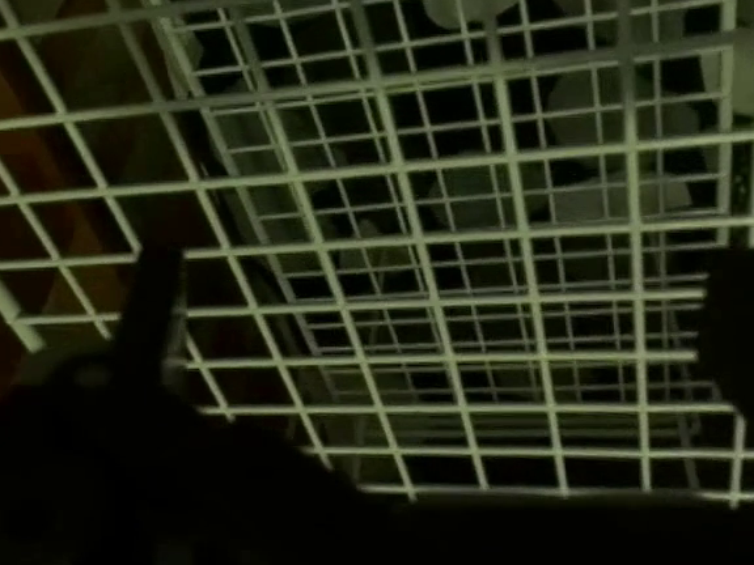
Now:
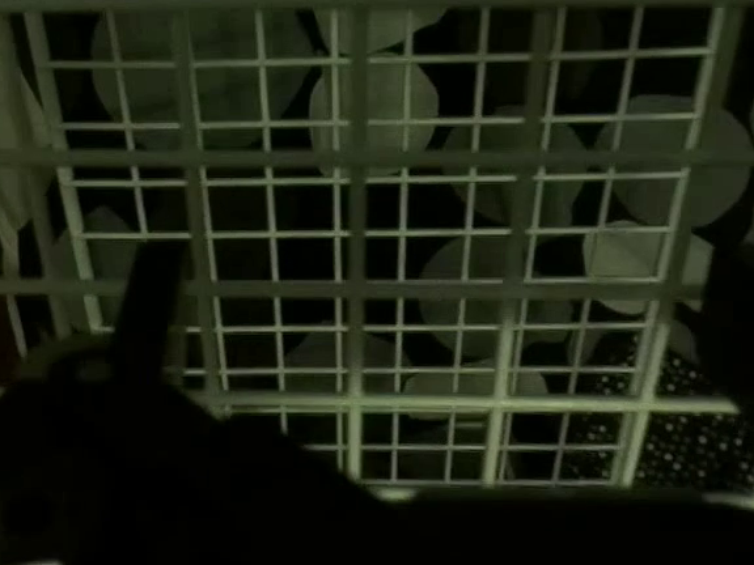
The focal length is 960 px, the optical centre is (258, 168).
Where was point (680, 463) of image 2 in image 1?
out of view
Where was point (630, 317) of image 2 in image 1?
out of view
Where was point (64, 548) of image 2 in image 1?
on the gripper
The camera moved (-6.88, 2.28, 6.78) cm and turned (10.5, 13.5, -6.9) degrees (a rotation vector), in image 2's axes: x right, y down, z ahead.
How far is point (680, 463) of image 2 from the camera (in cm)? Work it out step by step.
Same point in image 1: out of view, so can't triangulate
Depth by eye ≈ 61.8 cm
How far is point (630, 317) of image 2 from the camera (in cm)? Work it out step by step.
Same point in image 1: out of view, so can't triangulate
Depth by eye ≈ 60.2 cm
